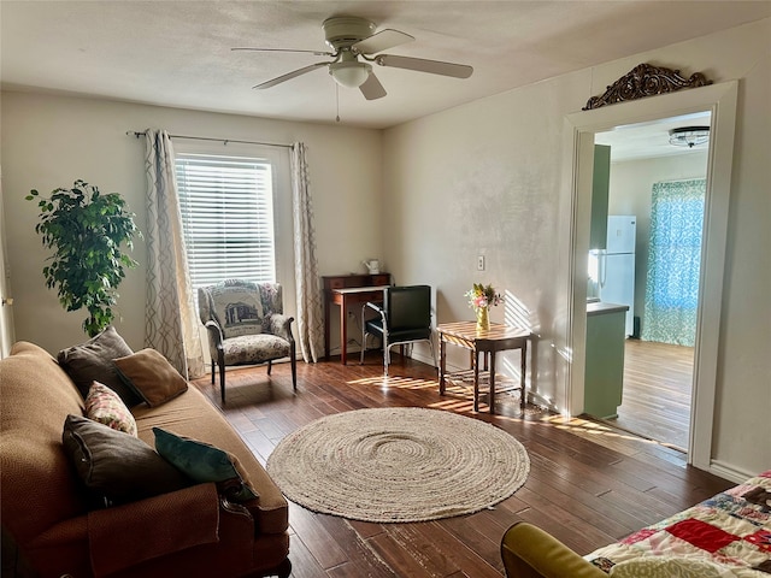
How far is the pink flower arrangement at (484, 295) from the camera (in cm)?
421.9
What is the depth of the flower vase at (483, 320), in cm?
421.9
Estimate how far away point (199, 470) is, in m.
1.707
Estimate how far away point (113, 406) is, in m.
2.258
